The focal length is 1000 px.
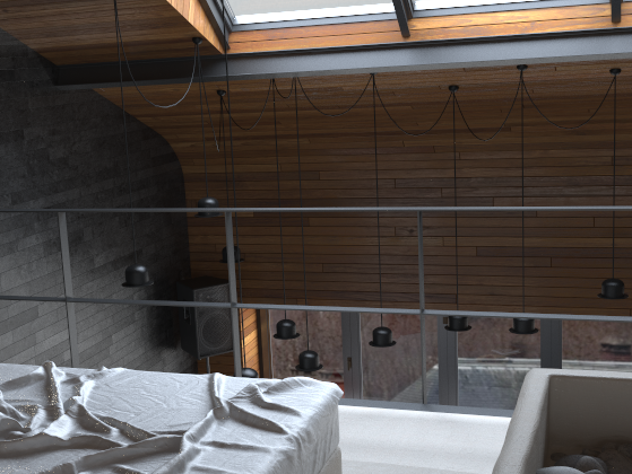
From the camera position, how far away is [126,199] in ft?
28.5

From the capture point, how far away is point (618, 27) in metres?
6.40

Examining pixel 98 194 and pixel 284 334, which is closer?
pixel 284 334

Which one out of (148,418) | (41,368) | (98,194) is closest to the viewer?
(148,418)

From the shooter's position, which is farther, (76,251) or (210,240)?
(210,240)

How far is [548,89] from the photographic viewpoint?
7585 mm

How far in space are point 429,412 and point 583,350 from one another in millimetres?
5340

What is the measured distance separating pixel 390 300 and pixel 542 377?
20.6ft

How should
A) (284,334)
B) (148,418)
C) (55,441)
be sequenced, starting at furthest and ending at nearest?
(284,334) > (148,418) > (55,441)

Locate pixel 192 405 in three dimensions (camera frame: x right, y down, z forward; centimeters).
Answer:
(-36, 49, 288)

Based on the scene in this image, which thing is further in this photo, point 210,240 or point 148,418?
point 210,240

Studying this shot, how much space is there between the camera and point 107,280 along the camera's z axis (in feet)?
27.5

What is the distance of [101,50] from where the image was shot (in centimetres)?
721

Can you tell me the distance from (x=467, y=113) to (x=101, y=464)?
20.4 ft

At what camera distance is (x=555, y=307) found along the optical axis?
29.6 feet

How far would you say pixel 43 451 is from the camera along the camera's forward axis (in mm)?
2565

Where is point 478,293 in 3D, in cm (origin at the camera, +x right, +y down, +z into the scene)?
(146, 52, 921)

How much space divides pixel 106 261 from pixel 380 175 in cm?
263

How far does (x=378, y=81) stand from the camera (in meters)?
7.59

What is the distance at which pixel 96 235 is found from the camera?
8.18m

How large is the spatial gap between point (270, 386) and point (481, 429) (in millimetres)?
1638

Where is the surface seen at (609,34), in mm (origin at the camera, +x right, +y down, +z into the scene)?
(1816, -1260, 6456)

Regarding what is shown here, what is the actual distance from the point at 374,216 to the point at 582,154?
1891mm
